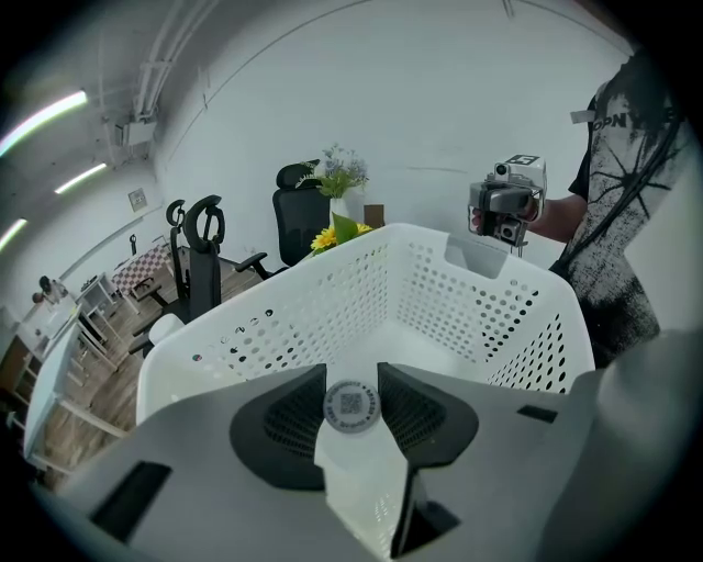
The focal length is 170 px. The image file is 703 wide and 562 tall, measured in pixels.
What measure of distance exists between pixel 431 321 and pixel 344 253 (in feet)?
0.67

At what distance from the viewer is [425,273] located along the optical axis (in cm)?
25.4

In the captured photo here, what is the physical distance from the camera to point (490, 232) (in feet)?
0.78

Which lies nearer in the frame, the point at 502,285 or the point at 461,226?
the point at 502,285

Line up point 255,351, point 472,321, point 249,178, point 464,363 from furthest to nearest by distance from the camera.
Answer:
point 249,178, point 464,363, point 472,321, point 255,351

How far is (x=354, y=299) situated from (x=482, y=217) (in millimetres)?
237

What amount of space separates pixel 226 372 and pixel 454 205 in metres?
1.05

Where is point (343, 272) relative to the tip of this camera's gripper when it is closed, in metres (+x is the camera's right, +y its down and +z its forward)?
(-0.019, -0.066, 0.098)

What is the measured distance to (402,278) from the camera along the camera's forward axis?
0.946 feet

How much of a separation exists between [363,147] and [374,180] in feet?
0.66

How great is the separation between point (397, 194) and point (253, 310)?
972 mm

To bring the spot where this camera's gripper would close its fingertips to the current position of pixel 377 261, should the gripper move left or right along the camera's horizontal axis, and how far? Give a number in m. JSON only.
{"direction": "right", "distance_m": 0.031}

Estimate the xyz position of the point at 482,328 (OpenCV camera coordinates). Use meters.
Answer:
(0.201, 0.071, 0.212)

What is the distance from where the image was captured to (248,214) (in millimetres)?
1558

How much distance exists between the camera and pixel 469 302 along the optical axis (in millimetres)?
216

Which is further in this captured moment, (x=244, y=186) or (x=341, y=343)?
(x=244, y=186)

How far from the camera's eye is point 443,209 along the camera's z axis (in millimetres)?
802

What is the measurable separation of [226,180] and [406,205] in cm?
189.2

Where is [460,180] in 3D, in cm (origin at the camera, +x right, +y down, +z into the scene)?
(55.3, -51.9, 67.7)

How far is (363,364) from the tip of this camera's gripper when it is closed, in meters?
0.20

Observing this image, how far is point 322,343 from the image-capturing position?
9.01 inches

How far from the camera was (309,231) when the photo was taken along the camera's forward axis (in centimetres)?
107.9

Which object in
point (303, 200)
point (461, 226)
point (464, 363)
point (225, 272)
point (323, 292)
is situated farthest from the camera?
point (225, 272)

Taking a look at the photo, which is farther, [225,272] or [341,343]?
[225,272]

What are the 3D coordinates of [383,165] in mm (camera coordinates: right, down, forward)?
(180, -657, 806)

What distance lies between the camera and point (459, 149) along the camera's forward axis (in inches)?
23.36

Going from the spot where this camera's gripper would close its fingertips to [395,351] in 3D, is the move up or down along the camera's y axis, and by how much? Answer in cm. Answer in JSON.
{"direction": "down", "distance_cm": 7.9}
